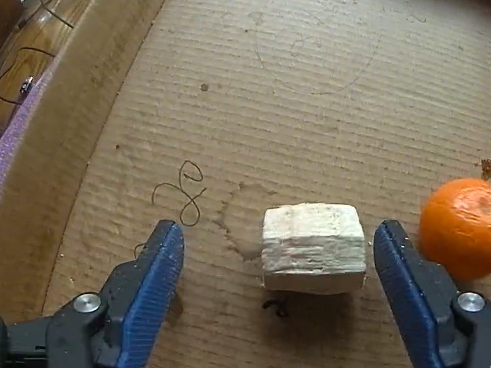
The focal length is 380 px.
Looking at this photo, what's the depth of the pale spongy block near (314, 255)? 10.6 cm.
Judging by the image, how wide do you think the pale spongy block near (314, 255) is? 3.1 cm.
